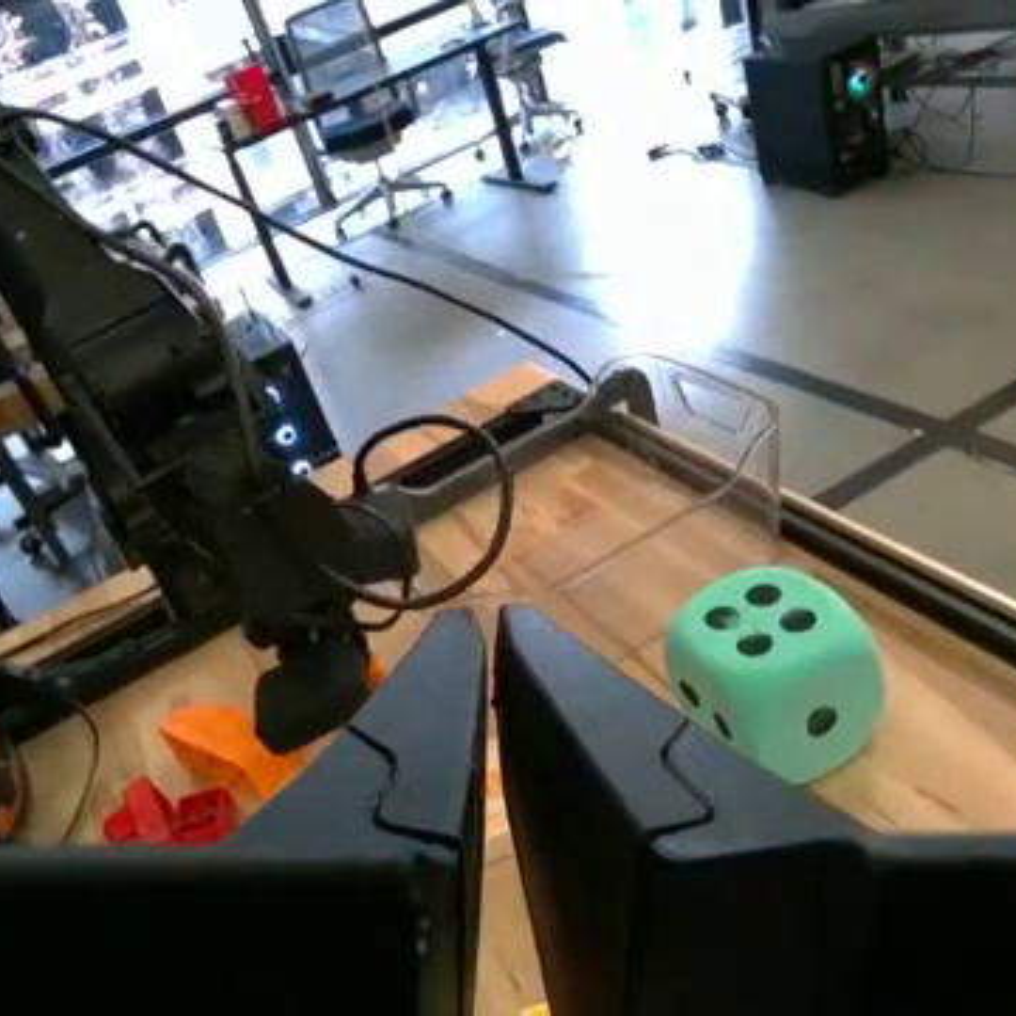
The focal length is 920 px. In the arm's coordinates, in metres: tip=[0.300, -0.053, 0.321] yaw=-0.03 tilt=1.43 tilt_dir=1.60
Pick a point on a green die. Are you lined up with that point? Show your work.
Green die: at (774, 667)
Going straight down, the gripper lands: below the picture
Gap right in the picture ~ 0.067 m
Gap up in the picture ~ 0.252 m
Picture right, in the arm's axes = (cos(yaw), sin(yaw)) = (cos(-0.03), sin(-0.03)) = (1.000, -0.030)
Picture up, in the arm's axes = (-sin(yaw), cos(yaw)) = (0.030, 1.000)
Move = gap right * picture right + gap up * picture up = 0.067 * (1.000, -0.030) + 0.252 * (0.030, 1.000) = (0.075, 0.250) m
Target = tip + move = (0.300, -0.053) + (0.075, 0.250) = (0.375, 0.197) m
Length of the move = sqrt(0.075**2 + 0.250**2) = 0.261 m
Lined up (within 0.02 m)? 0.261 >= 0.02, so no
